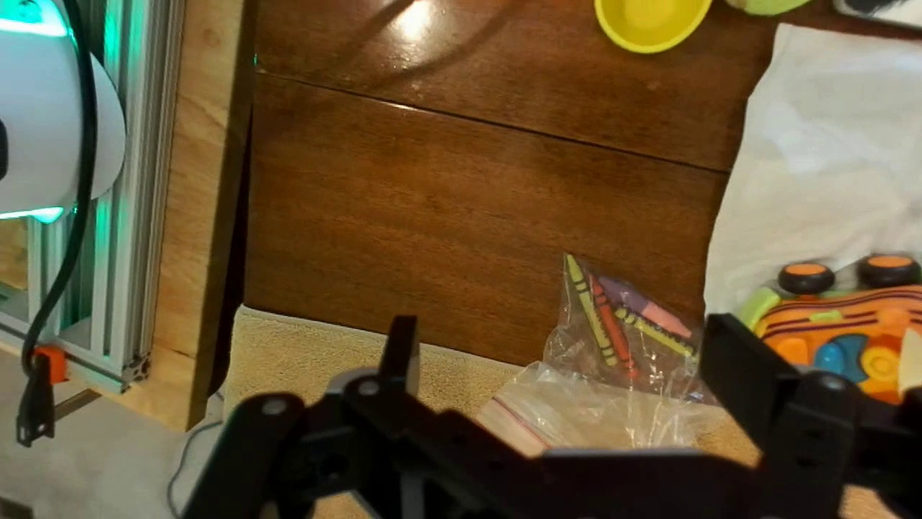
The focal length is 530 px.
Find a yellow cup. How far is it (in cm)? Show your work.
Location: (648, 26)
Edge pixels: (601, 26), (697, 26)
Size in pixels = 697 − 601 = 96 px
True size ≈ 4.8 cm
Distance from the camera = focal length × true size / size in pixels = 530 × 4.8 / 96 = 26.5 cm
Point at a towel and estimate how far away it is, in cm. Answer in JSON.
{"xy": [289, 352], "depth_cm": 43.4}
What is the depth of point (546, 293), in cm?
37.0
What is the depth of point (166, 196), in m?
0.470
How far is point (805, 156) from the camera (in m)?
0.299
